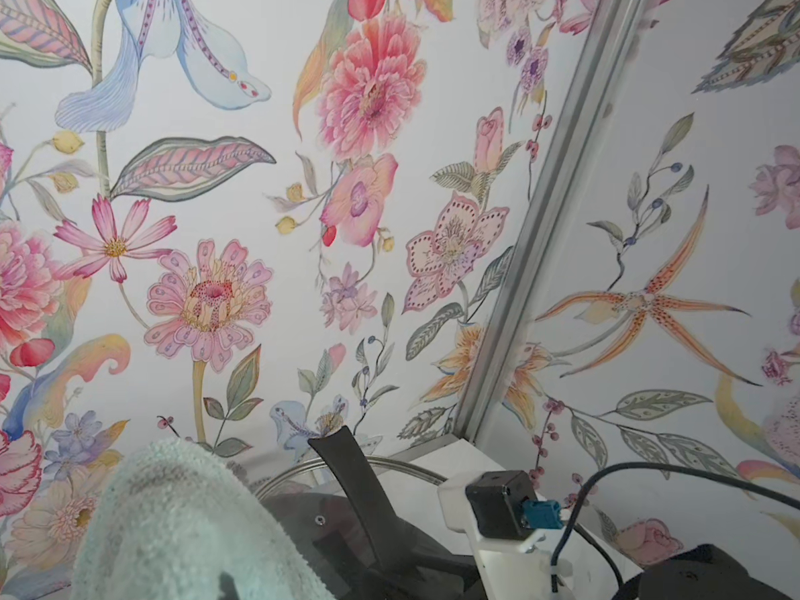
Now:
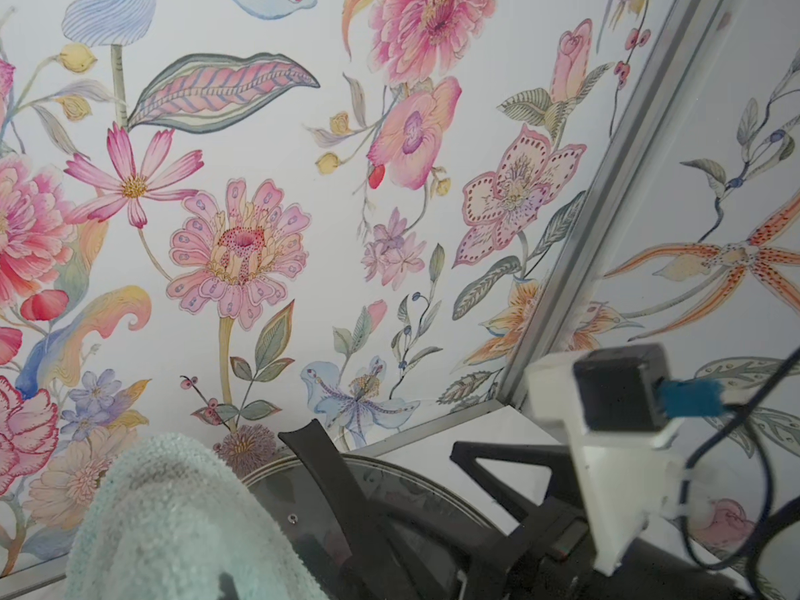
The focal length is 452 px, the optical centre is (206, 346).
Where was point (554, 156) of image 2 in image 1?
[482, 217]
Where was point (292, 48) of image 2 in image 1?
[250, 132]
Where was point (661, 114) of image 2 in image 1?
[567, 183]
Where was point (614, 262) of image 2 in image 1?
[542, 307]
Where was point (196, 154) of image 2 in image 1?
[170, 219]
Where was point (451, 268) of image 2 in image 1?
[401, 314]
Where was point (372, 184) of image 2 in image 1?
[325, 242]
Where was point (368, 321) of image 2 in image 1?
[329, 362]
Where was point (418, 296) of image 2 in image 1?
[373, 340]
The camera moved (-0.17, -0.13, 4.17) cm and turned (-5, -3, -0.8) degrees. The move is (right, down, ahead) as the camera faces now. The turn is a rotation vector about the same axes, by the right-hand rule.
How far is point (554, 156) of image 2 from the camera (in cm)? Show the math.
Same point in image 1: (482, 217)
Lens distortion: small, but non-square pixels can throw off triangulation
Depth ≈ 52.0 cm
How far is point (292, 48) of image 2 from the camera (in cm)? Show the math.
Same point in image 1: (250, 132)
Lens distortion: small, but non-square pixels can throw off triangulation
Depth ≈ 35.0 cm
